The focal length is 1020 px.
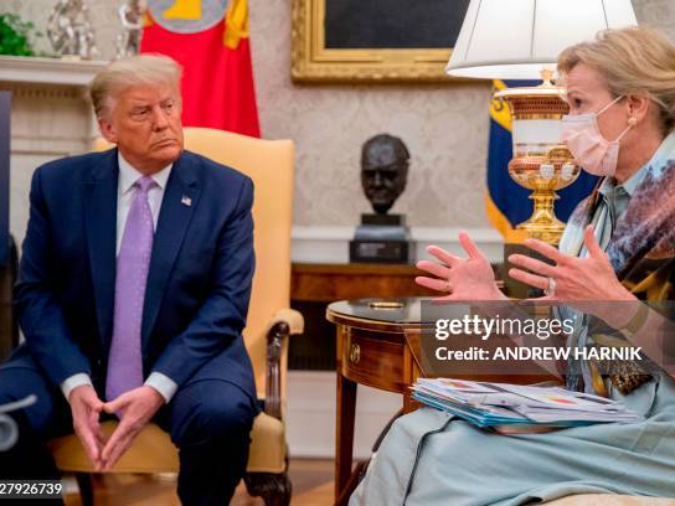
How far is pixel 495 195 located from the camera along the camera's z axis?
4077 millimetres

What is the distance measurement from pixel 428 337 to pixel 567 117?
67cm

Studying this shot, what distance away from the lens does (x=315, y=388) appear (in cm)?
450

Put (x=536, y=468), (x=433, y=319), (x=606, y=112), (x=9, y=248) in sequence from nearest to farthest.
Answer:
(x=536, y=468), (x=606, y=112), (x=433, y=319), (x=9, y=248)

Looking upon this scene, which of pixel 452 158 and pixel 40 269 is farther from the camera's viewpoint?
pixel 452 158

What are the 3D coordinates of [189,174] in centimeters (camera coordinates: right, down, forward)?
(-42, -22, 292)

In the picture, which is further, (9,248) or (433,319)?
(9,248)

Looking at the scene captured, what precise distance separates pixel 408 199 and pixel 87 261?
1.97 meters

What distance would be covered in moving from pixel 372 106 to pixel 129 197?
182 cm

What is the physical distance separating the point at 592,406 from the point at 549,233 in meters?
1.17

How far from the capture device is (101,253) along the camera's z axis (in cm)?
279

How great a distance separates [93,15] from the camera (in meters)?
4.50

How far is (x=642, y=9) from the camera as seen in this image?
4.26 metres

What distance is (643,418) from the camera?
1.83 m

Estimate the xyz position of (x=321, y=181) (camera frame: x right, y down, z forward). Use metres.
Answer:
(-0.07, -0.32, 4.53)

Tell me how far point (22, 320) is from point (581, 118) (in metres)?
1.60

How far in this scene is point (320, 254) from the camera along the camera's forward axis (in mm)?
4447

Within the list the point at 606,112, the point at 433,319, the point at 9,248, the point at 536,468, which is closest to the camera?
the point at 536,468

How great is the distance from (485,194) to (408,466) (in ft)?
8.88

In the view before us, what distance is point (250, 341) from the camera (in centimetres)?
325

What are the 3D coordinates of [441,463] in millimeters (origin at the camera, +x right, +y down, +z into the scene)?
(180, 366, 1778)

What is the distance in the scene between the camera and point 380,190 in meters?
4.19
